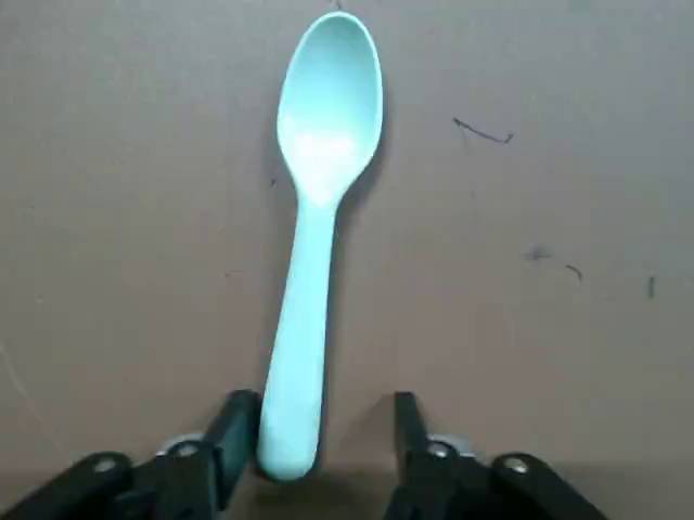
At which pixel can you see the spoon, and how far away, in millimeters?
(316, 238), 133 millimeters

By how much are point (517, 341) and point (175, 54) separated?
0.15 meters

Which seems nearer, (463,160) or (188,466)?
(188,466)

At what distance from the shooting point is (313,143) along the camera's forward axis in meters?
0.13

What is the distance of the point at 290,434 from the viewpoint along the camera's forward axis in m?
0.14

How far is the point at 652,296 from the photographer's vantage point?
0.15 m

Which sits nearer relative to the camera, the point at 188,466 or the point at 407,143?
the point at 188,466

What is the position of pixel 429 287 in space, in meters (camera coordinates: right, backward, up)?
(0.029, -0.148, -0.009)

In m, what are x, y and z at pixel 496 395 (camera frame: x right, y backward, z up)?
(0.054, -0.153, -0.049)

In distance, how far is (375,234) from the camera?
0.15 meters

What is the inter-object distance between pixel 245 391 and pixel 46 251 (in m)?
0.09

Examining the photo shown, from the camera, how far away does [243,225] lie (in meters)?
0.15

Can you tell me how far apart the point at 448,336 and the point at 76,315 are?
135mm

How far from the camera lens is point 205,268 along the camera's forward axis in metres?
0.15

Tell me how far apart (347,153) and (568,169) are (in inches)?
2.99

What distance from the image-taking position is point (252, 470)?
6.25 inches

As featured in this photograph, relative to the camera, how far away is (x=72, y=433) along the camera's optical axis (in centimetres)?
15.8

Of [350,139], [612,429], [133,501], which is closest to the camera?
[133,501]
